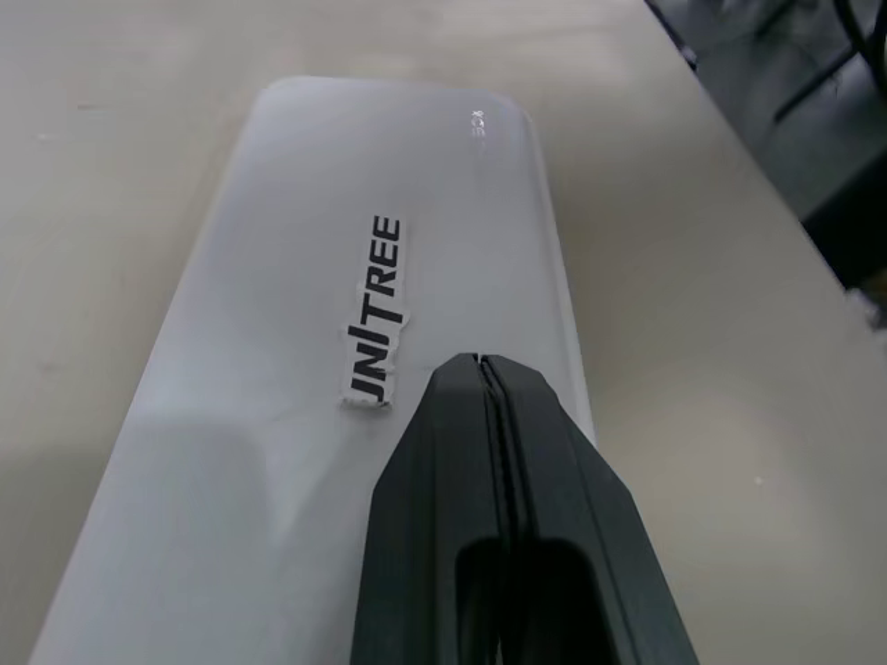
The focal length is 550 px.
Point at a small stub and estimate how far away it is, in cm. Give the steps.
Pixel: (374, 329)
Edge pixels: (358, 308), (408, 318)
Size in the image = sqrt((408 - 358)^2 + (318 - 308)^2) = 51 px
Actual size: about 1.1 cm
Depth = focal length * actual size / size in the image = 550 * 1.1 / 51 = 11.9 cm
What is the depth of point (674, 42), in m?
0.30
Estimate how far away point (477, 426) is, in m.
0.07
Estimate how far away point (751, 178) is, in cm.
22.6
